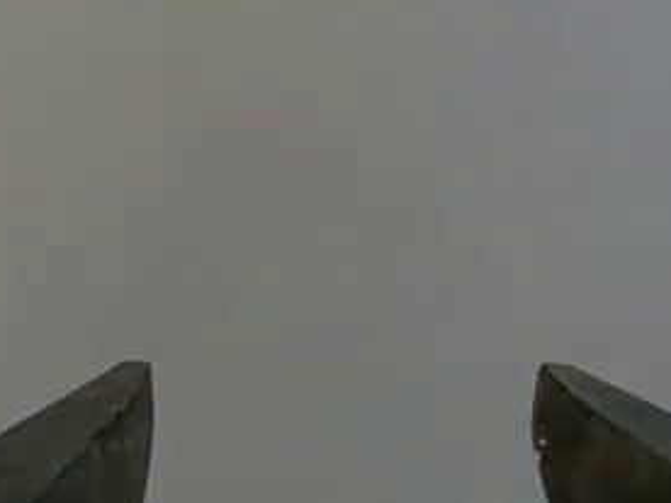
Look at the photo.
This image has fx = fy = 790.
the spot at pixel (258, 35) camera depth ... 7.1 in
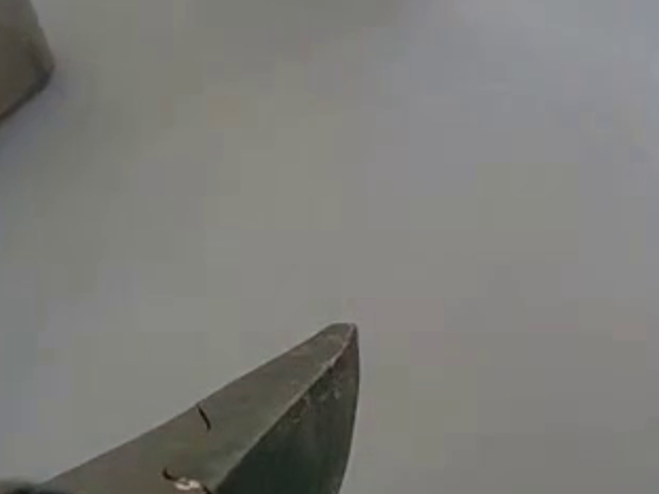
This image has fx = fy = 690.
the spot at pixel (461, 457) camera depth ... 9.5 in
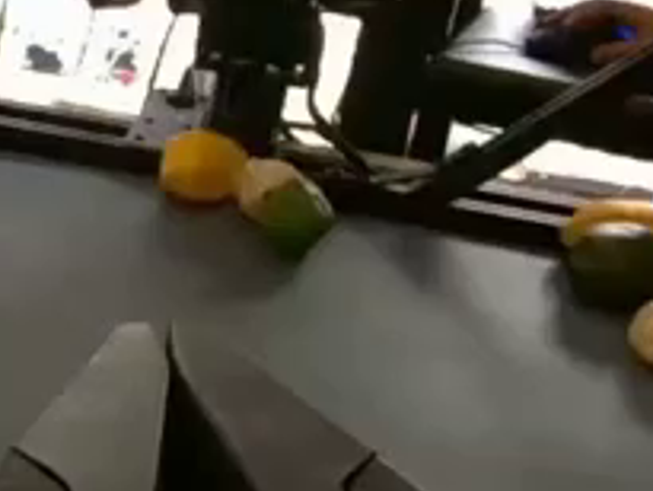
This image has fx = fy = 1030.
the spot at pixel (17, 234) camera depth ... 23.6 in
